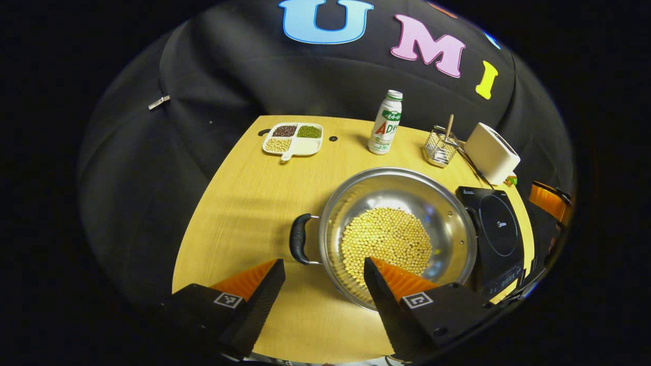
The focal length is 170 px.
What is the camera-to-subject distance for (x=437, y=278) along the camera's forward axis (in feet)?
0.660

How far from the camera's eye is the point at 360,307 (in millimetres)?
187

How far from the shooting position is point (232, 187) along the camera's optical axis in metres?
0.340

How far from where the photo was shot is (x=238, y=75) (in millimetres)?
420

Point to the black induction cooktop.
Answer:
(497, 224)

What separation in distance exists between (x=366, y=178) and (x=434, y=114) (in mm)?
601

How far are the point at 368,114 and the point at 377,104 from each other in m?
0.064

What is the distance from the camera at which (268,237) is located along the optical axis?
0.271 metres

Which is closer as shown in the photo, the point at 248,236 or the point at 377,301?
the point at 377,301

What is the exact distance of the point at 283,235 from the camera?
27.6 cm

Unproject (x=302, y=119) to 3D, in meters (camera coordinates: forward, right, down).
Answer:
(0.576, -0.086, -0.269)

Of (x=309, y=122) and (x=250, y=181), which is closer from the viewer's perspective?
(x=250, y=181)

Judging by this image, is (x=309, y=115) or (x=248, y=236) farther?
(x=309, y=115)

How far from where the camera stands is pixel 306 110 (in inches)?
23.36

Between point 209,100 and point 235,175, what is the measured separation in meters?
0.445

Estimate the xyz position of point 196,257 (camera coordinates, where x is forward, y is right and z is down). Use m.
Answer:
(0.216, -0.247, 0.161)

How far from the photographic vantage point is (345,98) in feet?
1.840

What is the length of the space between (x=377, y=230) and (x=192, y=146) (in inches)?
30.29
